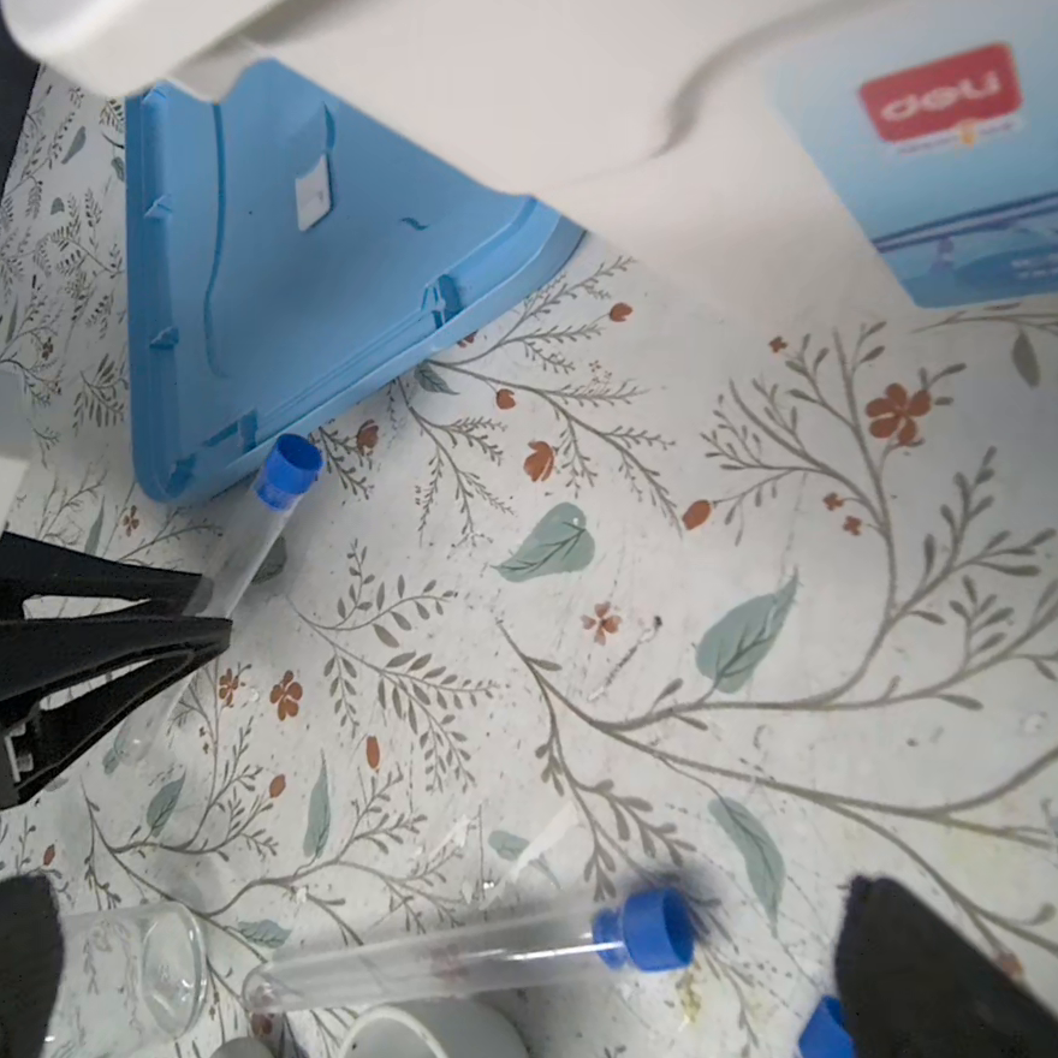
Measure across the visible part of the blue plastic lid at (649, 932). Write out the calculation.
True span ≈ 2.0 cm
Edge pixels: (605, 942), (692, 923)
Span in the image = √((692 - 605)² + (942 - 923)²) = 89 px
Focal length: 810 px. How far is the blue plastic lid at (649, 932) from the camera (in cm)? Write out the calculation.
Depth = focal length × true span / span in the image = 810 × 2.0 / 89 = 18.2 cm
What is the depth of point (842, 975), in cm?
9.7
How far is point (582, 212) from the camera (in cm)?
13.3
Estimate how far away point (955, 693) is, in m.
0.165
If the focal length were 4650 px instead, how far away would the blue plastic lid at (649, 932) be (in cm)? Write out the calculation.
Depth = focal length × true span / span in the image = 4650 × 2.0 / 89 = 104.5 cm
